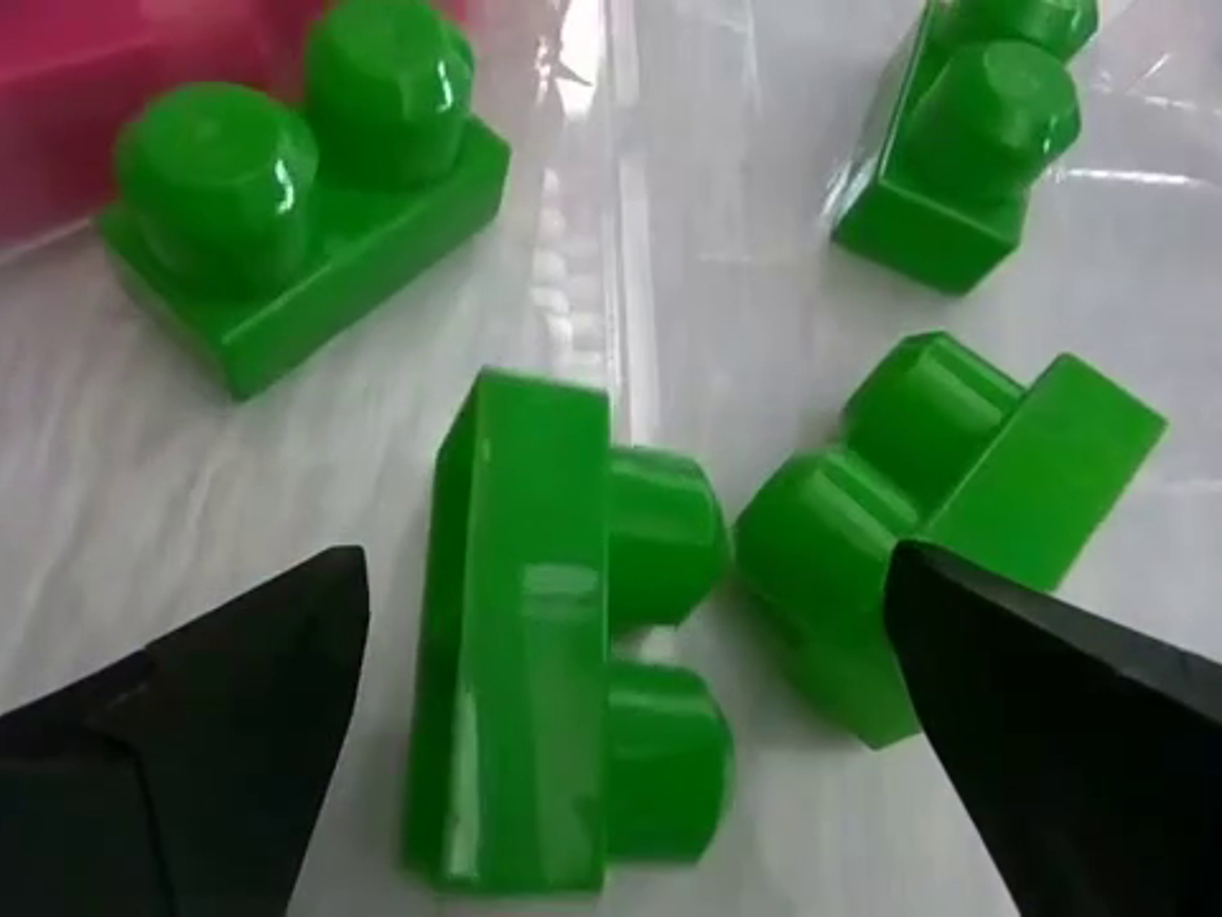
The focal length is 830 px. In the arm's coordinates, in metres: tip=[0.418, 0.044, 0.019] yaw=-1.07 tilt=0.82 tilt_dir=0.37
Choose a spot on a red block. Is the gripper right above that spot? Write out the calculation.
Red block: at (6, 80)
Spot straight below the gripper: (624, 601)
Offset right in the picture ≈ -0.089 m
Offset up in the picture ≈ 0.067 m
Picture right, in the arm's axes = (cos(yaw), sin(yaw)) = (cos(-1.07), sin(-1.07)) = (0.480, -0.877)
Picture up, in the arm's axes = (-sin(yaw), cos(yaw)) = (0.877, 0.480)
Move = offset right × picture right + offset up × picture up = -0.089 × (0.480, -0.877) + 0.067 × (0.877, 0.480) = (0.016, 0.110) m
New position = tip + move = (0.418, 0.044) + (0.016, 0.110) = (0.434, 0.154) m
Distance to move = √(0.016² + 0.110²) = 0.111 m
Lined up (within 0.02 m)? 0.111 ≥ 0.02, so no
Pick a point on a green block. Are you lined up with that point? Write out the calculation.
Green block: at (283, 215)
Spot straight below the gripper: (624, 601)
Offset right in the picture ≈ -0.049 m
Offset up in the picture ≈ 0.048 m
Picture right, in the arm's axes = (cos(yaw), sin(yaw)) = (cos(-1.07), sin(-1.07)) = (0.480, -0.877)
Picture up, in the arm's axes = (-sin(yaw), cos(yaw)) = (0.877, 0.480)
Move = offset right × picture right + offset up × picture up = -0.049 × (0.480, -0.877) + 0.048 × (0.877, 0.480) = (0.019, 0.066) m
New position = tip + move = (0.418, 0.044) + (0.019, 0.066) = (0.437, 0.110) m
Distance to move = √(0.019² + 0.066²) = 0.069 m
Lined up (within 0.02 m)? 0.069 ≥ 0.02, so no
